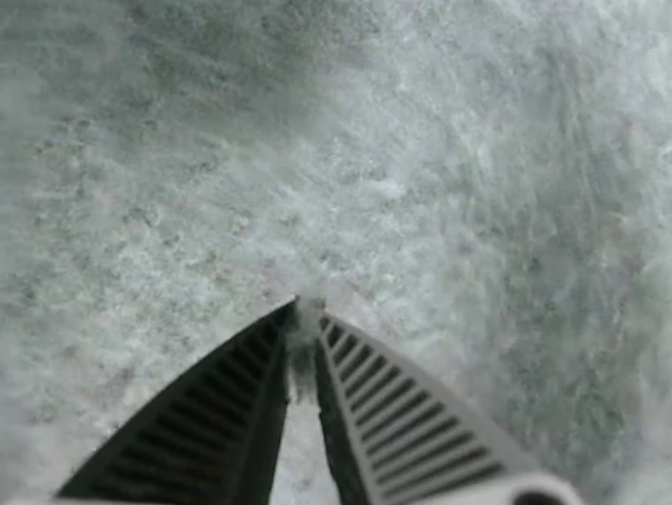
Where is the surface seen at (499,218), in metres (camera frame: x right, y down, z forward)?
(0.051, -0.011, 0.195)

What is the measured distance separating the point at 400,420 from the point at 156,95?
110 millimetres

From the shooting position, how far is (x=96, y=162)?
6.32 inches

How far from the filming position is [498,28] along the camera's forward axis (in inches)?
7.51

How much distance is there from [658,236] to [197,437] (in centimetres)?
17.8

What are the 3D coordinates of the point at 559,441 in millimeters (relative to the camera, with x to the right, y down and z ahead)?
(72, 61, 206)

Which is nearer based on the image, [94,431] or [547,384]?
[94,431]

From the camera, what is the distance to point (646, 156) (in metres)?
0.209

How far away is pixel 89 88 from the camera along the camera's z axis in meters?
0.159

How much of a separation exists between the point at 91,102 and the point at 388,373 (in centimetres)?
10.5

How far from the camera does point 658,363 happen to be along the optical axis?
21.6 cm

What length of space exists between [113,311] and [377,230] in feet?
0.247

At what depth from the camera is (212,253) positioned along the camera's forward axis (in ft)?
0.559

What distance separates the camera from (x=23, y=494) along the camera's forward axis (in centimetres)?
16.0

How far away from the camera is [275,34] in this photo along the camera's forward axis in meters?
0.172

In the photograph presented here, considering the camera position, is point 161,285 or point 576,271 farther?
point 576,271

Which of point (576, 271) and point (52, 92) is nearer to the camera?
point (52, 92)

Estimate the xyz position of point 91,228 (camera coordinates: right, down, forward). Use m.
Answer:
(-0.062, -0.006, 0.161)

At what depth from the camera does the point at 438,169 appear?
0.617 feet

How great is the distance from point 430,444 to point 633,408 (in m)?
0.153

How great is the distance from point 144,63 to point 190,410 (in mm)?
100
